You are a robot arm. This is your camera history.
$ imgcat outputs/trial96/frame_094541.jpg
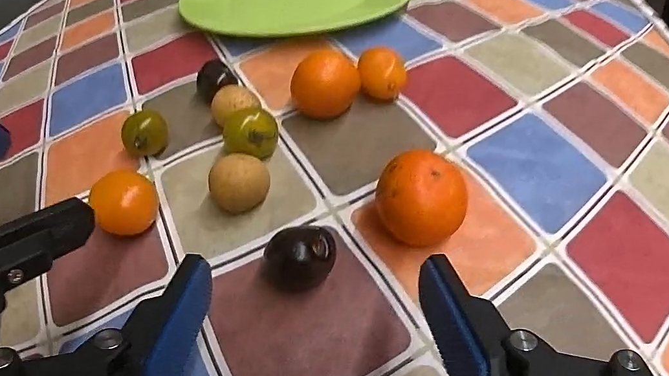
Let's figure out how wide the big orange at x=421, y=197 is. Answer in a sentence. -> I'd say 0.039 meters.
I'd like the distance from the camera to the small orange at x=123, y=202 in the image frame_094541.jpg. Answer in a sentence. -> I'd say 0.165 meters.
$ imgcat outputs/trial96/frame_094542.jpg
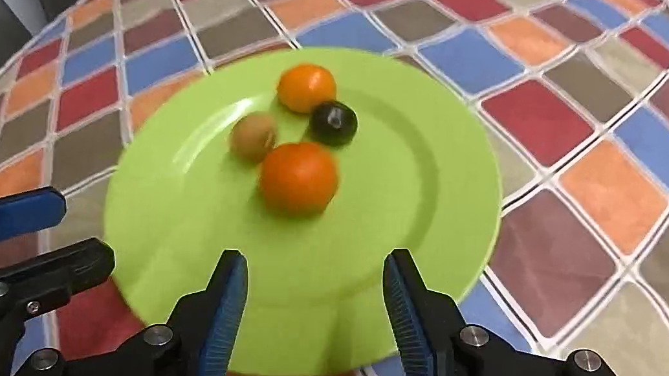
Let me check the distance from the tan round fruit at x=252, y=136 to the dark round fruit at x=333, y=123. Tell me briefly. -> 0.046 meters
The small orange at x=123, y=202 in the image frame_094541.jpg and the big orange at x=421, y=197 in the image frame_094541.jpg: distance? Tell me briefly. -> Somewhere around 0.129 meters.
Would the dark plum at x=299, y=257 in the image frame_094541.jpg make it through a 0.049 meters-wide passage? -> Yes.
